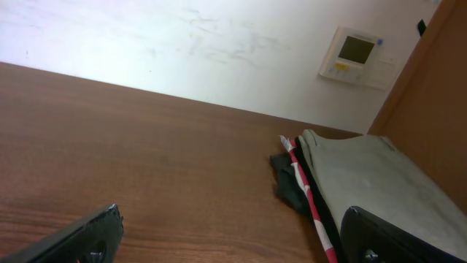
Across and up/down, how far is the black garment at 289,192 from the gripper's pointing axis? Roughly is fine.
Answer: Right: 4 inches / down: 7 inches.
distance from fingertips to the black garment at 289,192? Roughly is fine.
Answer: 12 inches.
